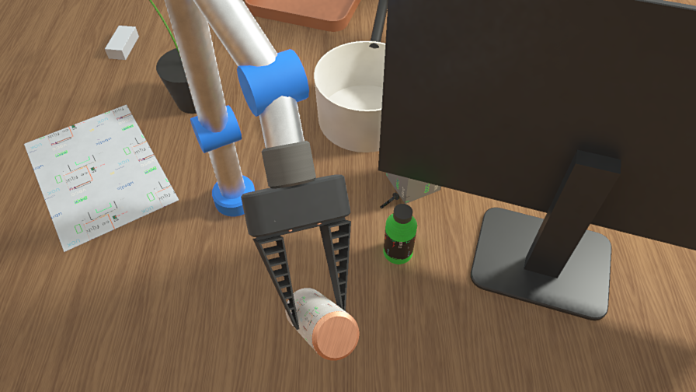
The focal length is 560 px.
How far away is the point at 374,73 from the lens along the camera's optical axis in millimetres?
1186

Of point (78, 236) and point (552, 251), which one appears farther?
point (78, 236)

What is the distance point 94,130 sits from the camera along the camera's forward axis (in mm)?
1142

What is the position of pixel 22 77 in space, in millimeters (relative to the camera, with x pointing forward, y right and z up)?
(1241, -722, 262)

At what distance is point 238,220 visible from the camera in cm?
100.6

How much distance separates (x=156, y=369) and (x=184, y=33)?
0.492m

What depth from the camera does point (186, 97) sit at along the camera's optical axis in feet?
3.679

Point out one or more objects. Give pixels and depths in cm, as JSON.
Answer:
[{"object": "can", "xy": [325, 324], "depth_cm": 59.1}, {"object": "bottle", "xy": [400, 235], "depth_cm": 88.2}, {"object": "pot", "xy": [353, 88], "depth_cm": 120.8}]

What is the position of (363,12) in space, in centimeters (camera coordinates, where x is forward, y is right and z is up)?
(137.9, 3.7, 45.0)

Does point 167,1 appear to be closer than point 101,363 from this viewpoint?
Yes

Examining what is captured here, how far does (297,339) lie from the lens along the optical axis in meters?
0.870

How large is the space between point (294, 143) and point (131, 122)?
0.672 m

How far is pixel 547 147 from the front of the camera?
746mm

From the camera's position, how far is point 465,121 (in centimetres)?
75.8

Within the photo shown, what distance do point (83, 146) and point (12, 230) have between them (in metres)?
0.212

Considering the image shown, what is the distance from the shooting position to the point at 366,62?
1.167 meters

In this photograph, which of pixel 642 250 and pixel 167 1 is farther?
pixel 642 250

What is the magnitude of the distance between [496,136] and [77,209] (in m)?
0.750
